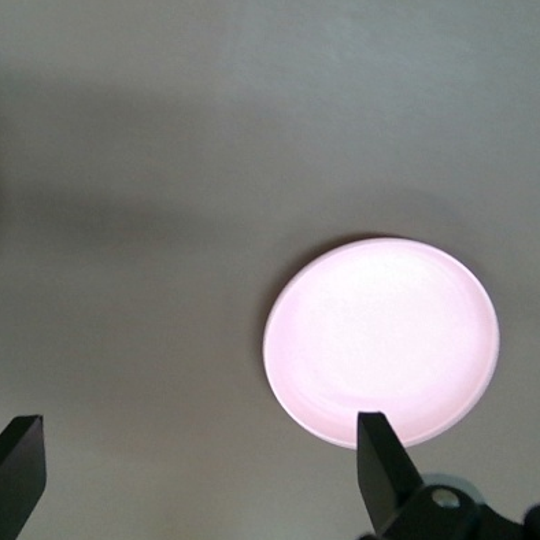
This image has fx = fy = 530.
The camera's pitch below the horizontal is 70°.
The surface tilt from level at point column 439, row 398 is 25°.
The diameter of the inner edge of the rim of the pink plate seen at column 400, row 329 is 0.182 metres.
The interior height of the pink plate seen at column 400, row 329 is 0.017 metres.
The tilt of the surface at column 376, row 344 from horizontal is 2°.
